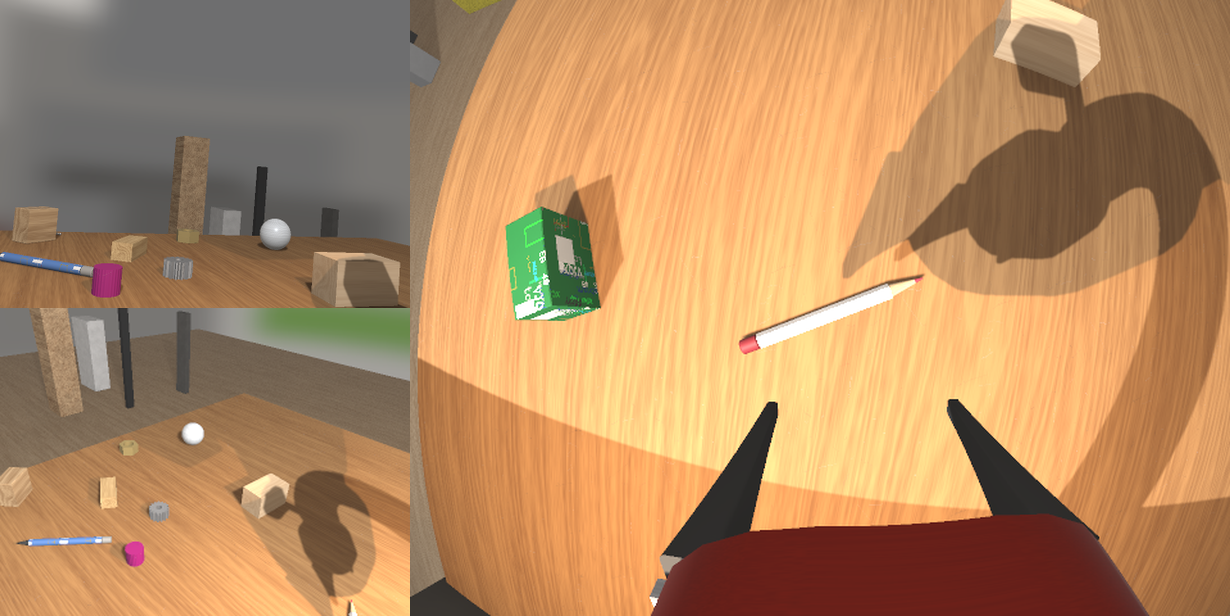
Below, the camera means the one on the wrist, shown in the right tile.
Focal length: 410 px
distance camera the pencil at <825, 316>
(in cm) Leave out the unit.
26.6
Please report the distance between the lens and the block at <1047, 38>. (in cm) Leave out the unit.
22.7
How far apart are the block at <1047, 38> and the spot at pixel <910, 500> in real space, point to point (cm)? Leave out the unit.
36.1
Need depth of the box at <550, 267> from the camera. (in cm) Leave out the unit.
23.3
Which is at a greater distance from the camera, the spot at pixel <531, 474> or the spot at pixel <531, 317>?
spot at pixel <531, 474>
How far back from the lens is the spot at pixel <831, 251> (cm)? Leave out the unit.
27.7
does the spot at pixel <591, 98> sit further than 21 centimeters away from the lens
Yes
Compute the depth of the spot at pixel <910, 500> in camera coordinates. (in cm) Leave out the unit.
26.8
